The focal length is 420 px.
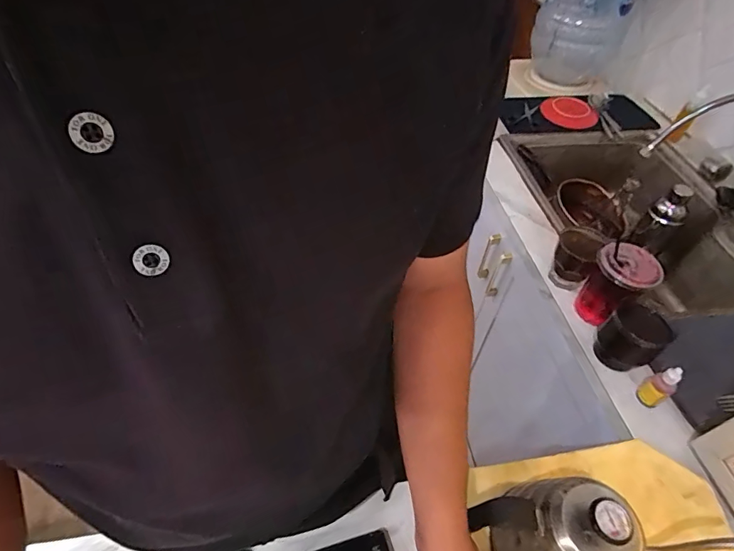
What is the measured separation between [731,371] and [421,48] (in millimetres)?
661

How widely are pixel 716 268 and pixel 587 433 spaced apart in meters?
0.463

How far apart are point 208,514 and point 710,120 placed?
124.4 cm

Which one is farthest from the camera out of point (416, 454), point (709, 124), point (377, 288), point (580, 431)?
point (709, 124)

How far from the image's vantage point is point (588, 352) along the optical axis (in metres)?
0.653

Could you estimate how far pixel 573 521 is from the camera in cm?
38.5

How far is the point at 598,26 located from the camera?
1.051m

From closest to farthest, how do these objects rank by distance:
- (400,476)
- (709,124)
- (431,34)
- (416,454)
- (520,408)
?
(431,34) → (416,454) → (400,476) → (520,408) → (709,124)

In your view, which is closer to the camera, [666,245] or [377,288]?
[377,288]

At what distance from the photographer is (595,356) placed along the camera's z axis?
0.646 meters

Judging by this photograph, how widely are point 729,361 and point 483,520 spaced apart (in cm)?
48.4

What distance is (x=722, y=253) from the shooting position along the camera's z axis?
836mm

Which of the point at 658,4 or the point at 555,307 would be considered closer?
the point at 555,307

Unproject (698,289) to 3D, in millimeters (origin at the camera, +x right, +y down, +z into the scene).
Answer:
(677, 29, 863)

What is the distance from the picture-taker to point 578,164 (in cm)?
112.3

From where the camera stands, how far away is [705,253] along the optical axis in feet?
2.828

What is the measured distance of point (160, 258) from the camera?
168mm

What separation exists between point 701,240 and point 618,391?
1.577ft

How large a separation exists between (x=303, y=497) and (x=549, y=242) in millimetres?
638

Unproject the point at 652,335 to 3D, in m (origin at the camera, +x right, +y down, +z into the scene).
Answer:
(0.381, 0.080, 0.563)

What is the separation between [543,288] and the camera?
0.750 meters

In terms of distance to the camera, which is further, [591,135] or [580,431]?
[591,135]

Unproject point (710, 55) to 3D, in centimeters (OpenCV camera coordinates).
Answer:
(78.7, -50.4, 96.9)
